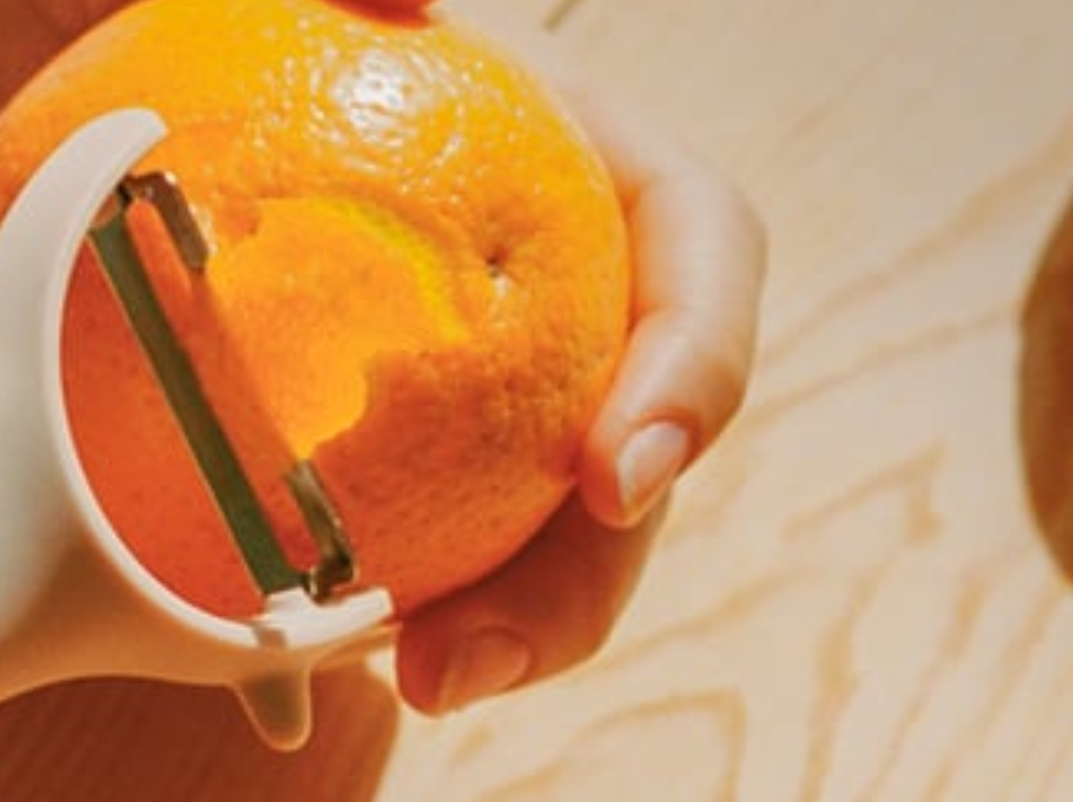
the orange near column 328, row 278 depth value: 0.458 meters.
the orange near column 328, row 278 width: 0.072 meters.
